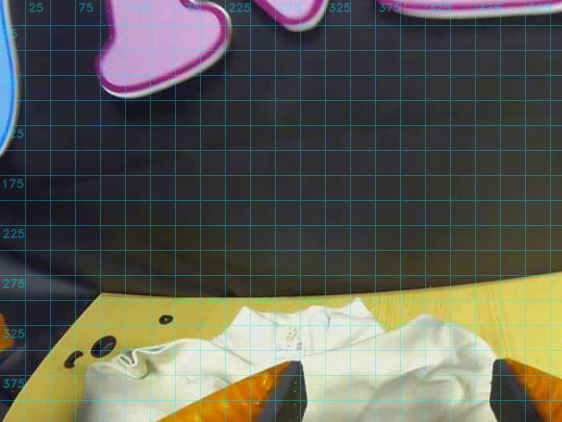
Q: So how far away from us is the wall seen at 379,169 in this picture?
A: 29.5 cm
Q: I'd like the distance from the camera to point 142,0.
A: 22.3 cm
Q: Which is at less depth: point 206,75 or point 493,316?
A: Point 206,75
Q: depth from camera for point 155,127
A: 31.2 cm
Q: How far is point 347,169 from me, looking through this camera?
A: 30.3 cm
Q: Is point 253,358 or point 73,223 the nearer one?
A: Point 253,358
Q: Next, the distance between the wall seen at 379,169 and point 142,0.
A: 25.1 cm
